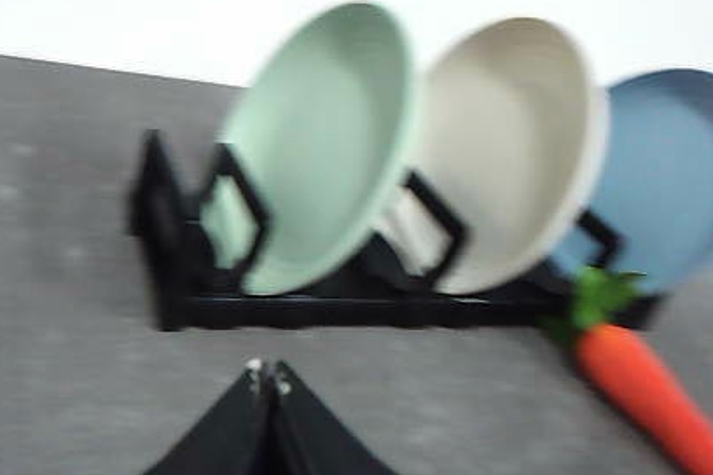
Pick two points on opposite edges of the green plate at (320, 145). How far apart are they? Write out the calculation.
Actual size: about 19.9 cm
Edges: (241, 289), (385, 9)
Apparent size = sqrt((385 - 241)^2 + (289 - 9)^2) = 315 px
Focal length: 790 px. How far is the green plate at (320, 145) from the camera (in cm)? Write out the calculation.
Distance = focal length * actual size / apparent size = 790 * 19.9 / 315 = 49.9 cm
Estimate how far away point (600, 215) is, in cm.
65.6
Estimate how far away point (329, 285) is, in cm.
53.7
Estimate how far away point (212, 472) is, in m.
0.09
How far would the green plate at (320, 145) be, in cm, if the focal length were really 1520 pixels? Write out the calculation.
Distance = focal length * actual size / apparent size = 1520 * 19.9 / 315 = 96.0 cm
